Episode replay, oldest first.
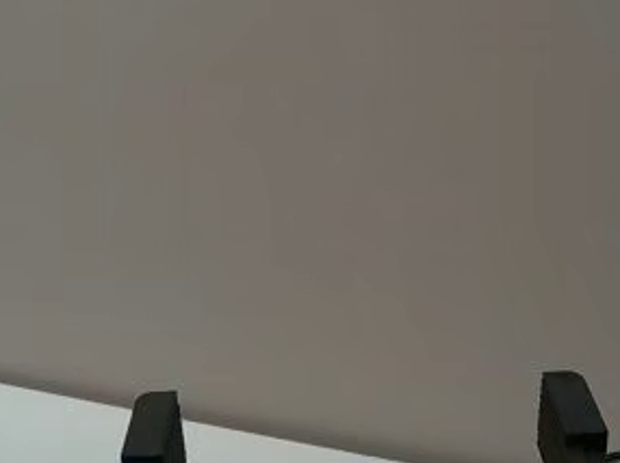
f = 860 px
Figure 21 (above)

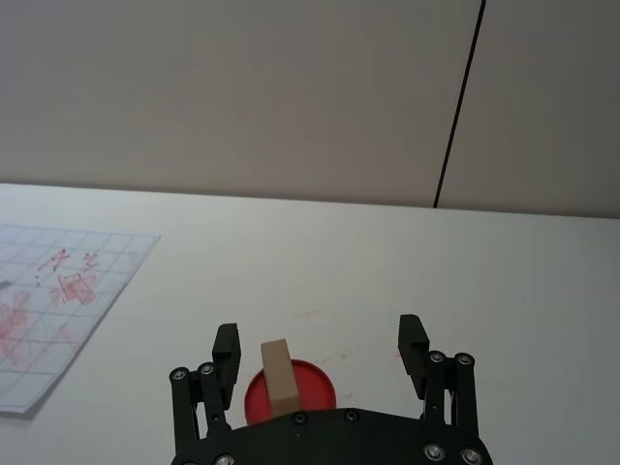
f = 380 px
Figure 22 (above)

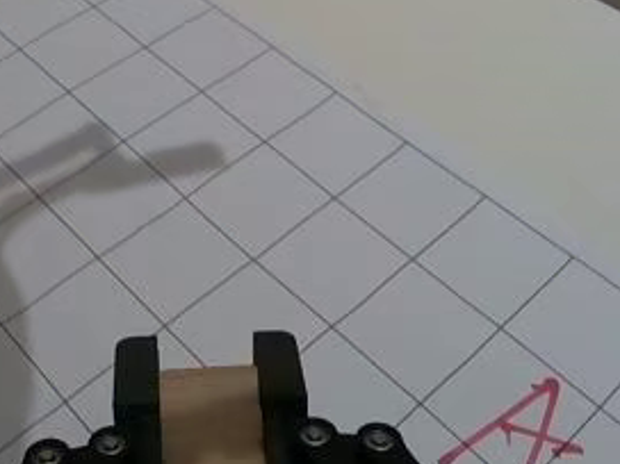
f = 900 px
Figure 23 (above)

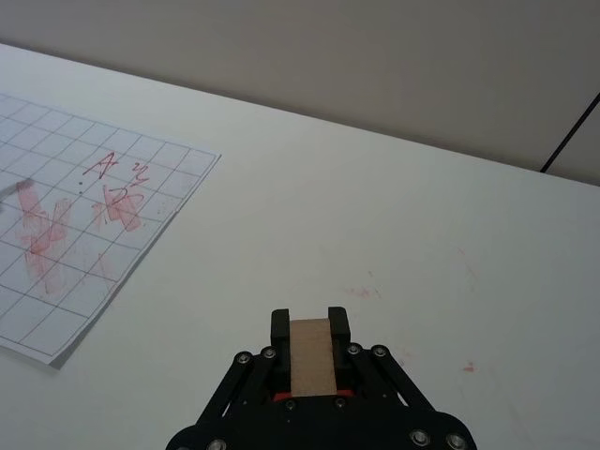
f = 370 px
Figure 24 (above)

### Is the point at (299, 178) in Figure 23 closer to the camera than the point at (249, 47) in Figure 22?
Yes

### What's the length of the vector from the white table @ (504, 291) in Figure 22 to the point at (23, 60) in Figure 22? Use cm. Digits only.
55.4

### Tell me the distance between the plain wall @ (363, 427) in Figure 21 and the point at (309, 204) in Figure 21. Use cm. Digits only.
13.0

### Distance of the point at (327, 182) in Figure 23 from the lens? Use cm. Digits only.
25.8

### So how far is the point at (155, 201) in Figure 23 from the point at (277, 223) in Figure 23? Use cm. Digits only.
3.6

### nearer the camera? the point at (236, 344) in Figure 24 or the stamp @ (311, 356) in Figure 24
stamp @ (311, 356) in Figure 24

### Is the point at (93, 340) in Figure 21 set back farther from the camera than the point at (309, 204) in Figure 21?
Yes

